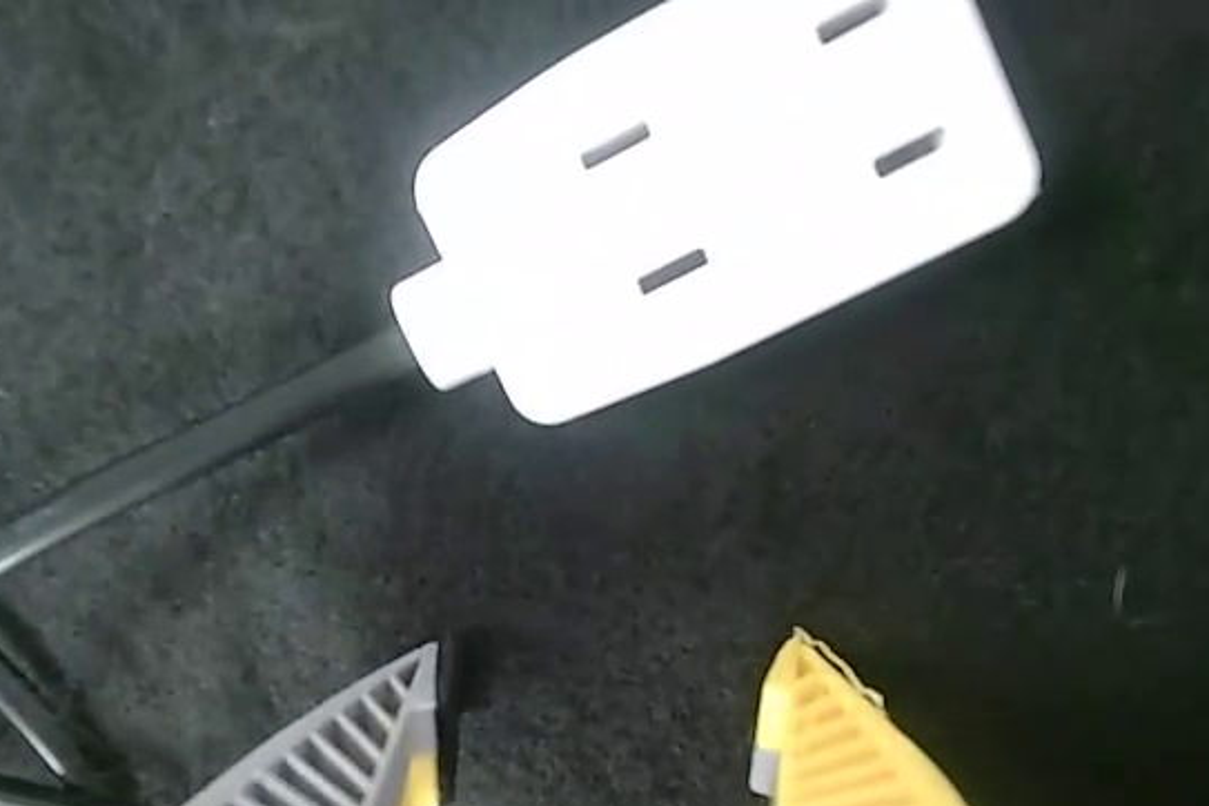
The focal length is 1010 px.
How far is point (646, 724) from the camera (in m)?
0.126
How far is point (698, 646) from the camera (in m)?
0.122
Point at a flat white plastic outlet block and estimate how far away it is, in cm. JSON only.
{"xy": [720, 179], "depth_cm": 9.1}
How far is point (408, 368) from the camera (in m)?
0.110
